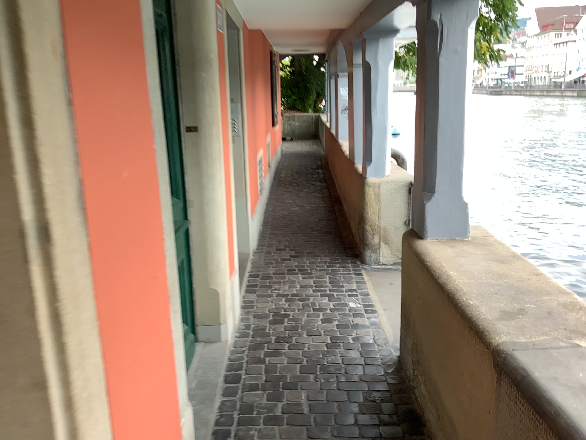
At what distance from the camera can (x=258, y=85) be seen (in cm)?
494

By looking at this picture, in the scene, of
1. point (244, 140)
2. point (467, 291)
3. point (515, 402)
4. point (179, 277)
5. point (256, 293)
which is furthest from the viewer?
point (244, 140)

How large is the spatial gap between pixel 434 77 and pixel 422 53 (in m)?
0.14

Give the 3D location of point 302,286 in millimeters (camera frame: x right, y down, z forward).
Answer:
(71, 514, 3947)

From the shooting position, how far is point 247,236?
4636 mm

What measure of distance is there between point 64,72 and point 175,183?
0.91 m

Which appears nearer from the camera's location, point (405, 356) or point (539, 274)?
point (539, 274)

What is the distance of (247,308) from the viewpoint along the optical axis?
3.55 metres

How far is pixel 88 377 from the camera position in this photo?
0.96 m

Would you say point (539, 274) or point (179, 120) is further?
point (179, 120)

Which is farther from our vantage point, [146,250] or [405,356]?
[405,356]

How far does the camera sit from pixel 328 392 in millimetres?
2518

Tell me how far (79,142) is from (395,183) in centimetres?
357

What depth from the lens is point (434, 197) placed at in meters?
2.45

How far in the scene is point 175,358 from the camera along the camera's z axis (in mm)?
1541

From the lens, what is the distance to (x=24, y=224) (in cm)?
81

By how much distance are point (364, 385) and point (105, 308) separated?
1.84 metres

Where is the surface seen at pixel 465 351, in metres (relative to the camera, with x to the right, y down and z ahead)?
(0.56, 0.43, 1.68)

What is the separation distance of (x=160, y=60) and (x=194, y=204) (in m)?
0.87

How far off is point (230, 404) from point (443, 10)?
2060 mm

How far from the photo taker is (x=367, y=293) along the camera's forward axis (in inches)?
150

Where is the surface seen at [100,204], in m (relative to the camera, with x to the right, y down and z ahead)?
(-0.39, -0.03, 1.02)

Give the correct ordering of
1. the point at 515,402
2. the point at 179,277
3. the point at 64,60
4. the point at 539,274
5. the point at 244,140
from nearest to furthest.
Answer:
1. the point at 64,60
2. the point at 515,402
3. the point at 539,274
4. the point at 179,277
5. the point at 244,140
